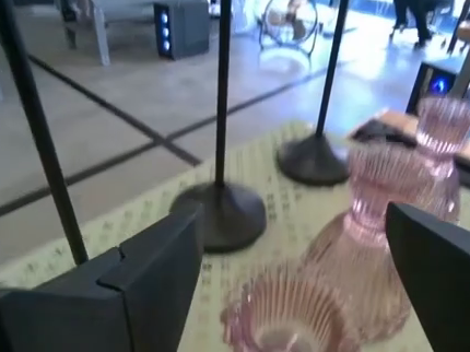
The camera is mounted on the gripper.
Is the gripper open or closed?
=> It is open.
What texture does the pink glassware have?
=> The pink glassware has a ribbed, fluted texture.
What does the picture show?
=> A dark gripper is over a table with pink ribbed glassware and black stands with round bases, with a fan and other equipment on the floor behind.
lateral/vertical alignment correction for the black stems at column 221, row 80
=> left 35 millimeters, up 29 millimeters
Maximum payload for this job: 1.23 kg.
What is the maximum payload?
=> The maximum payload is 1.23 kg.
